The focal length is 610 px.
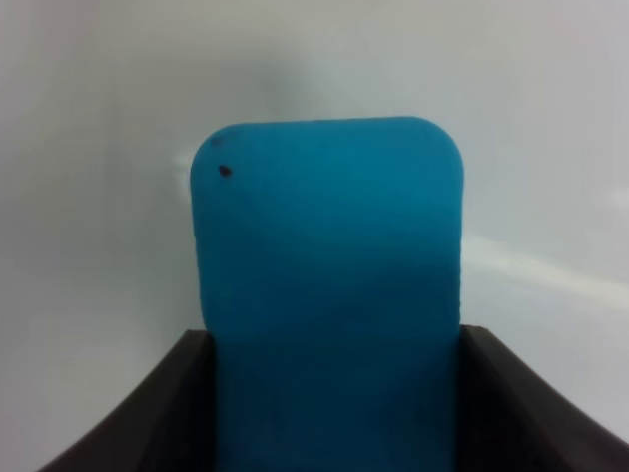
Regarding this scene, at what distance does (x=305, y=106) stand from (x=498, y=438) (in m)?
0.17

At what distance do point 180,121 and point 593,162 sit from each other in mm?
159

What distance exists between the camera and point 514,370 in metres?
0.10

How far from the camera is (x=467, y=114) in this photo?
0.23 metres

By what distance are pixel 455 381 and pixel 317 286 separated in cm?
3.1

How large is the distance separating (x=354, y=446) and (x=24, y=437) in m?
0.16

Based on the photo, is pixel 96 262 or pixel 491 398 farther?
pixel 96 262

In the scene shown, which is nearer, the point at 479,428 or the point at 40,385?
the point at 479,428

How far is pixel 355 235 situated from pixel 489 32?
15.7cm

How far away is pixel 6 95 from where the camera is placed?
23.5 cm

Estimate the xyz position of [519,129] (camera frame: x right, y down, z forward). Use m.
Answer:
(0.079, -0.041, 0.235)

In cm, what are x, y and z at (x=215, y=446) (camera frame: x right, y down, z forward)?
(-1.8, 3.9, 11.2)

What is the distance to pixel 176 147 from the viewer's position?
23.3 centimetres

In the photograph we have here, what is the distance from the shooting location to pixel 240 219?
0.381ft

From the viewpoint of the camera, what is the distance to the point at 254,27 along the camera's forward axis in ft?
0.78

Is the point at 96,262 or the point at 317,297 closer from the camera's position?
the point at 317,297

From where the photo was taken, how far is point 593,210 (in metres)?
0.23

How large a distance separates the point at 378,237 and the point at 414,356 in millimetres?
24

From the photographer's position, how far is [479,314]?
0.23m

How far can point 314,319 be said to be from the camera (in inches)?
4.66

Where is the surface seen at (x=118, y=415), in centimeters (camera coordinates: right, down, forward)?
(-2.8, 2.5, 8.7)
